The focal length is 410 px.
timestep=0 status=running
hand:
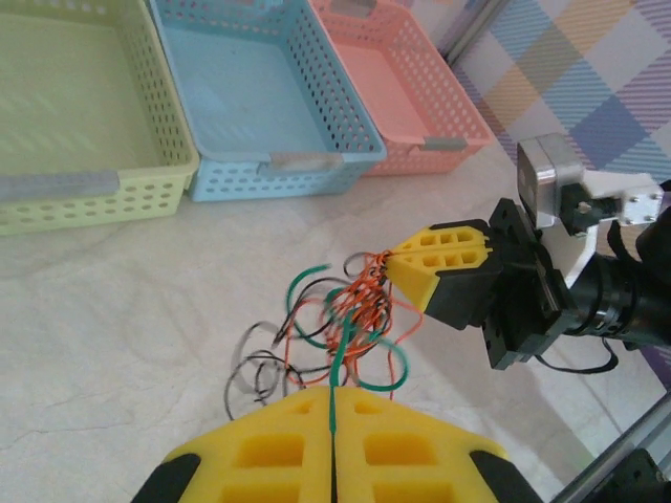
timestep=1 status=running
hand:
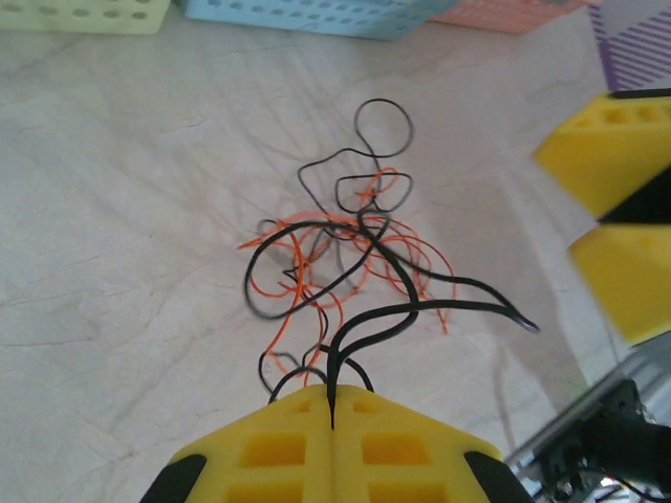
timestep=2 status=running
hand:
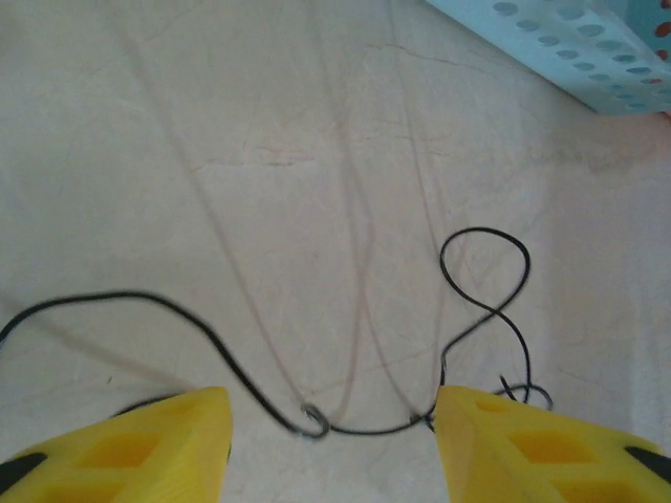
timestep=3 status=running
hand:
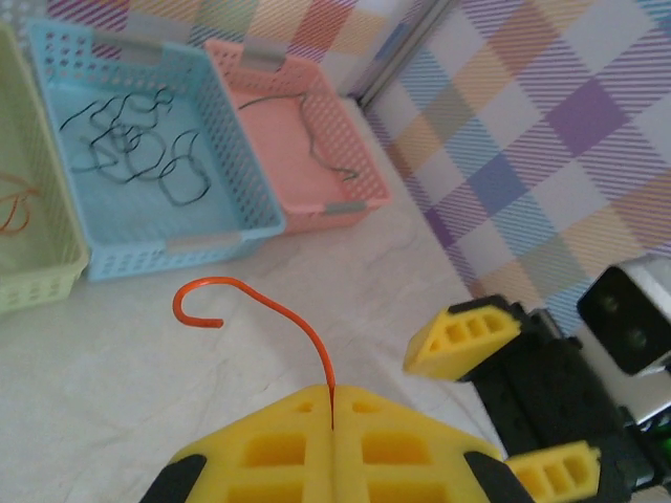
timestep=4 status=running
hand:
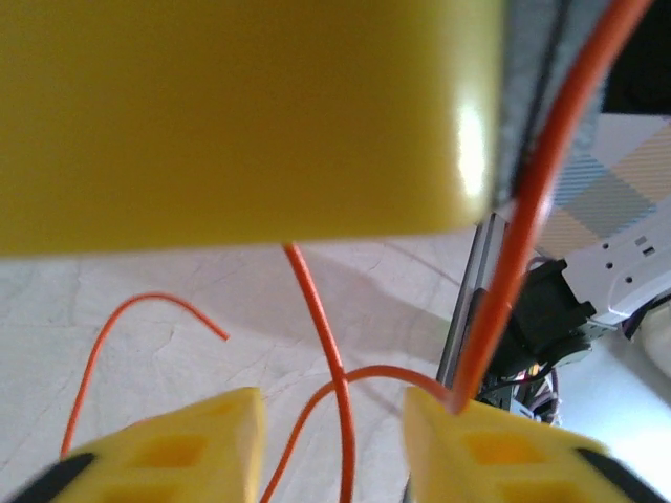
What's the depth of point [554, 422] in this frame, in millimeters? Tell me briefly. The image puts point [554, 422] at a depth of 474 mm.
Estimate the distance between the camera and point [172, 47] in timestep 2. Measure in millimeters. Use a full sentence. The camera's distance to point [172, 47] in timestep 2 comes out to 108 mm.
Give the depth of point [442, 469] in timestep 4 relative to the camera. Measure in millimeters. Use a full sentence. In camera coordinates, point [442, 469] in timestep 4 has a depth of 65 mm.
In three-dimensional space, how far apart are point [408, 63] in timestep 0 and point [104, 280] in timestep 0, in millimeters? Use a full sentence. The 3D distance between point [408, 63] in timestep 0 and point [104, 280] in timestep 0 comes to 565 mm.
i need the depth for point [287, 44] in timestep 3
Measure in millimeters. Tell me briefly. The depth at point [287, 44] in timestep 3 is 699 mm.
